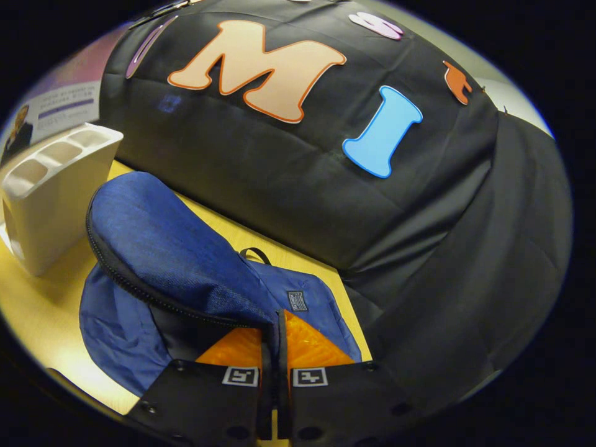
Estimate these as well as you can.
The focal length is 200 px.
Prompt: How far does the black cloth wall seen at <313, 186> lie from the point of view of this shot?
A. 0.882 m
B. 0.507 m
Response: B. 0.507 m

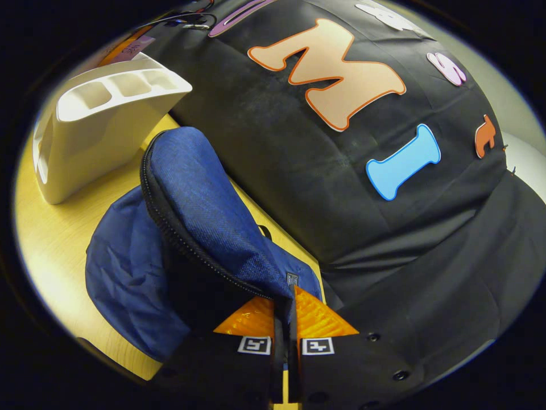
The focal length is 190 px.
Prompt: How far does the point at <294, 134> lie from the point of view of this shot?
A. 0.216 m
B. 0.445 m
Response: B. 0.445 m

